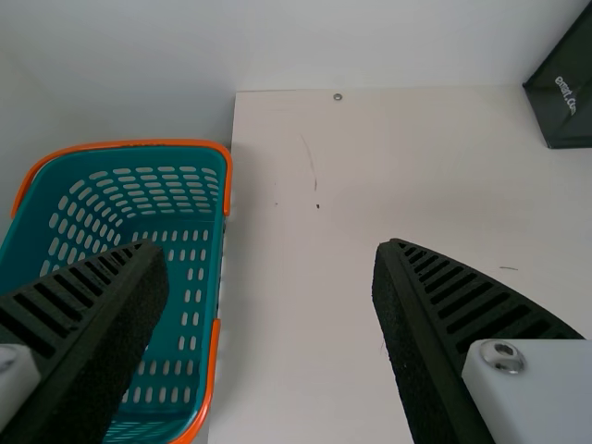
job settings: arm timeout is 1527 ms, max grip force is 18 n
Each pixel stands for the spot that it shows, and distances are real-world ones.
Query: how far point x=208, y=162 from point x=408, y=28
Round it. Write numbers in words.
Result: Fourteen inches.
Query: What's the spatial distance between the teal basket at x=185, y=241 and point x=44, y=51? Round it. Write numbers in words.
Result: Fourteen inches.
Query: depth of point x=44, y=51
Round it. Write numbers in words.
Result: Twenty-one inches.
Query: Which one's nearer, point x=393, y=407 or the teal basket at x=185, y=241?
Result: Point x=393, y=407.
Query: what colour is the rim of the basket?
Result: orange
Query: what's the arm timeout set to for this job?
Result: the arm timeout is set to 1527 ms.
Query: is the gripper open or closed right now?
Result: open
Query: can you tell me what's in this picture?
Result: an open gripper with black ribbed fingers is over a pale tabletop, with a teal slotted basket on the left and a dark item with white lettering in the top right corner.
